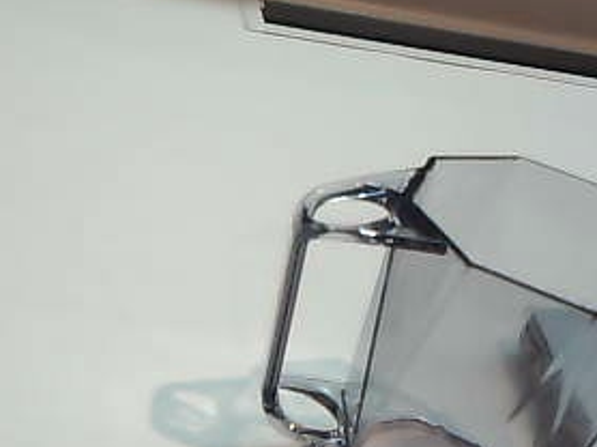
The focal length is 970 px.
- How much distance lies between the point at (359,84) and the cup at (497,344), point to point?
- 370mm
- Please determine how far apart the point at (522,78) and the point at (351,119) are.
- 183mm
- Please report the distance between the lens and the cup at (497,344).
- 269mm
- How far is the point at (359,84) from where the picture was taken?
- 619mm
- depth of the point at (522,78) relative to the point at (56,114), how much more
- 214mm
- how far away is the point at (104,145) from the camera in this shot
- 473mm
- please estimate depth for the point at (301,33)
- 678mm
- Now find how far the point at (56,114) is from the point at (104,145).
- 36mm
